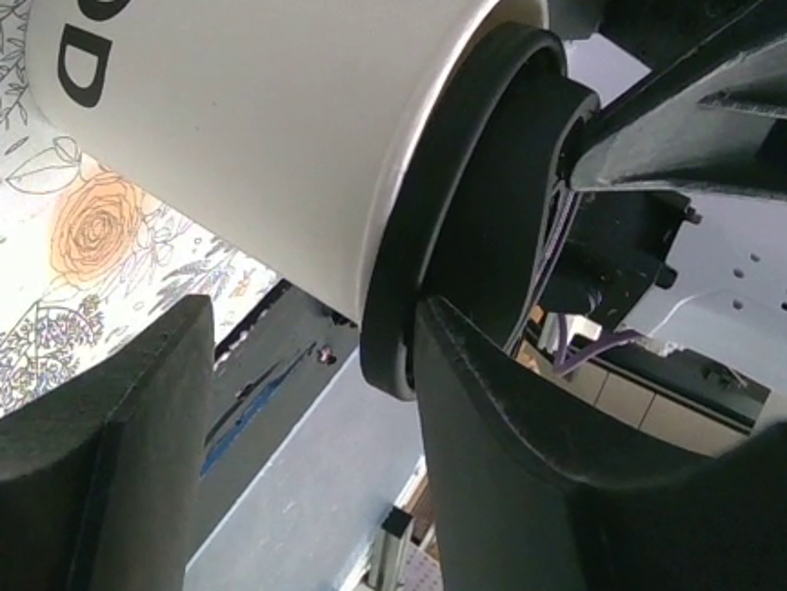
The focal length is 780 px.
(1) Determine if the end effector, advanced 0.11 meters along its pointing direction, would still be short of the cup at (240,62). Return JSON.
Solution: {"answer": false}
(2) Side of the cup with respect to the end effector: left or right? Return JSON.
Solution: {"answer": "left"}
